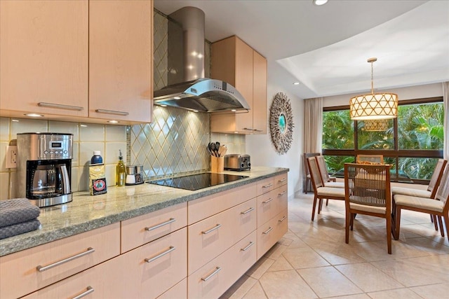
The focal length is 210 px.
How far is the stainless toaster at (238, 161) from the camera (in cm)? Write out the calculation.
Edge pixels: (223, 162), (250, 163)
Actual size ≈ 30.9 cm
Apparent size = √((250 − 223)² + (163 − 162)²) = 27 px
Distance from the camera = focal length × actual size ÷ apparent size = 210 × 30.9 ÷ 27 = 240.3 cm
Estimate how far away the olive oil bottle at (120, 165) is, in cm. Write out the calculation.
Edge pixels: (120, 149), (119, 186)
Actual size ≈ 26.4 cm
Apparent size = √((120 − 119)² + (186 − 149)²) = 37 px
Distance from the camera = focal length × actual size ÷ apparent size = 210 × 26.4 ÷ 37 = 149.8 cm
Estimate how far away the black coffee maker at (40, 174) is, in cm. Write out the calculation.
Edge pixels: (43, 132), (43, 207)
Actual size ≈ 36.4 cm
Apparent size = 207 − 132 = 75 px
Distance from the camera = focal length × actual size ÷ apparent size = 210 × 36.4 ÷ 75 = 101.9 cm
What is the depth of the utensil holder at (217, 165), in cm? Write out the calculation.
Edge pixels: (214, 156), (214, 172)
Actual size ≈ 17.8 cm
Apparent size = 172 − 156 = 16 px
Distance from the camera = focal length × actual size ÷ apparent size = 210 × 17.8 ÷ 16 = 233.6 cm
